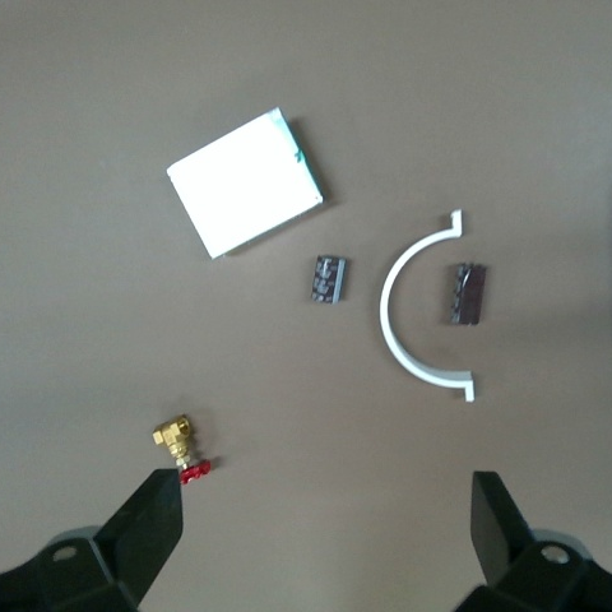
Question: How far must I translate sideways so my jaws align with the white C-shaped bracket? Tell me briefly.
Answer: Laterally, the white C-shaped bracket lies away from the gripper tips by 112 millimeters right.

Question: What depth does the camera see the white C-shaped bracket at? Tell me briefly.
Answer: The range from the camera to the white C-shaped bracket is 530 millimeters.

